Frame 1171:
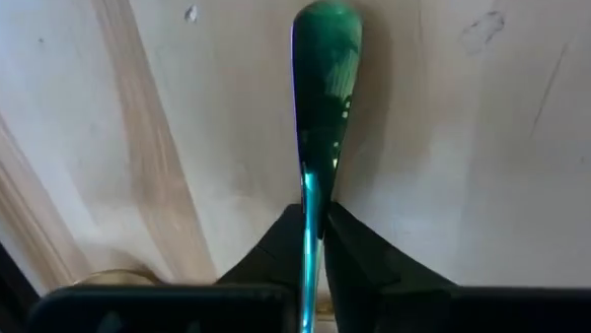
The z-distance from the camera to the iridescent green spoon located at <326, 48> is 69 millimeters.
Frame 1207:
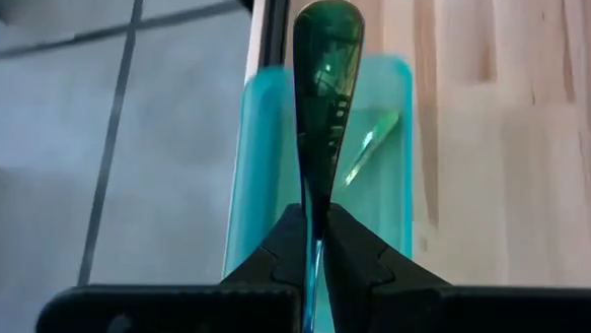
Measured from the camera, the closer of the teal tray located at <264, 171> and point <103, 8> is the teal tray located at <264, 171>.
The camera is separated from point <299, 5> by 337 millimeters.
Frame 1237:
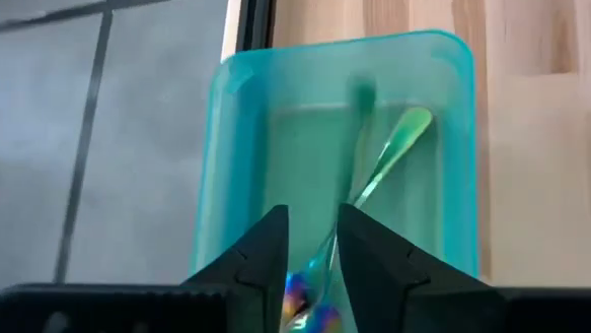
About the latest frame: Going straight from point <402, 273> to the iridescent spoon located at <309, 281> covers 141 millimeters.
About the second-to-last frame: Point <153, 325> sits 35 millimeters from the camera.
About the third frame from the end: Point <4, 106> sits 94 millimeters from the camera.
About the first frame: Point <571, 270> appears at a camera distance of 94 millimeters.
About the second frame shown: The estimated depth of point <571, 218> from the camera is 216 millimeters.
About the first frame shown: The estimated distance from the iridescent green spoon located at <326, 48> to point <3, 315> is 174 millimeters.
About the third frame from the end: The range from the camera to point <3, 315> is 138 millimeters.
